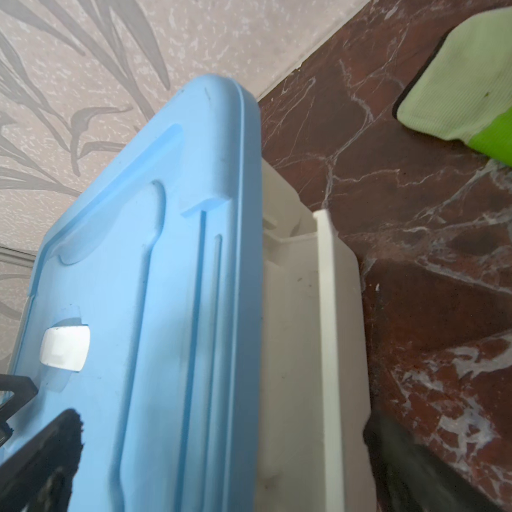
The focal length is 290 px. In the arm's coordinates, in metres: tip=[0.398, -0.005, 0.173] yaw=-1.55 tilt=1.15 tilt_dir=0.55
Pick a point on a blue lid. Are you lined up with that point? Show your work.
Blue lid: pixel (149, 262)
Where the gripper would land if it went straight down: (216, 422)
Offset right in the picture ≈ -0.034 m
Offset up in the picture ≈ 0.062 m
Picture right, in the arm's axes = (cos(yaw), sin(yaw)) = (cos(-1.55), sin(-1.55)) = (0.021, -1.000)
Picture up, in the arm's axes = (-sin(yaw), cos(yaw)) = (1.000, 0.021)
Move = offset right × picture right + offset up × picture up = -0.034 × (0.021, -1.000) + 0.062 × (1.000, 0.021) = (0.061, 0.035) m
New position = tip + move = (0.398, -0.005) + (0.061, 0.035) = (0.459, 0.030) m
Length of the move = √(0.061² + 0.035²) = 0.070 m
Lined up (within 0.02 m)? 0.070 ≥ 0.02, so no
